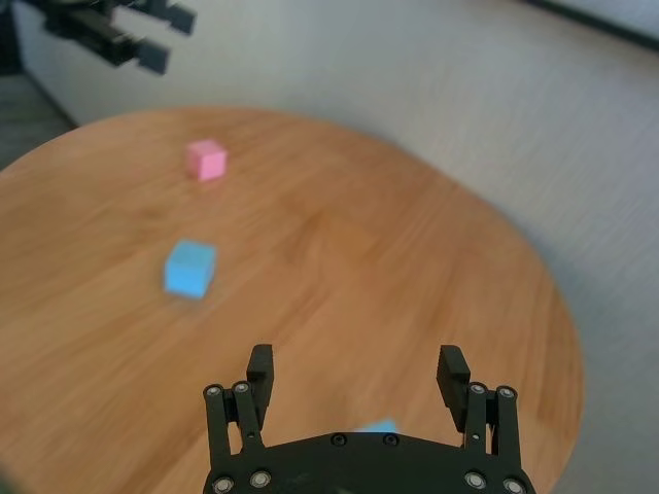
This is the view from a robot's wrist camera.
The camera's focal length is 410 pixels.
The depth offset of the spot at pixel [559, 234] relative to the spot at pixel [131, 205] is 15 cm.
The spot at pixel [12, 314] and the spot at pixel [262, 479] are 27 cm apart.
The spot at pixel [12, 314] has a depth from the camera of 28 cm.
The camera depth at the spot at pixel [154, 208] is 40 cm.
